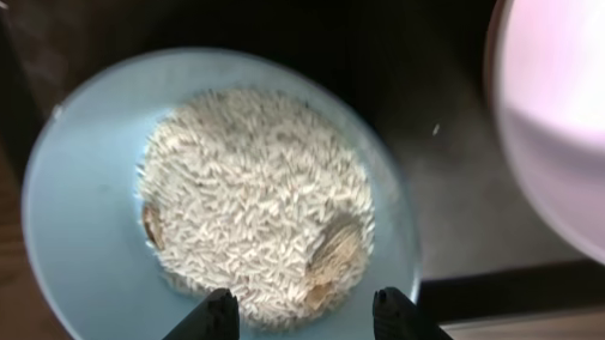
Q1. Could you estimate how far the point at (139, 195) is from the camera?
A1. 15.5 cm

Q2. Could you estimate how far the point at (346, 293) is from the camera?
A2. 14.4 cm

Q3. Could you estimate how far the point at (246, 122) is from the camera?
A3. 13.9 cm

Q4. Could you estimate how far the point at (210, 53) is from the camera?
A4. 10.6 cm

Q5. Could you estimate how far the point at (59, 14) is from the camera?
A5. 14.6 cm

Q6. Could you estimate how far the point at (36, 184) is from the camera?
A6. 11.5 cm

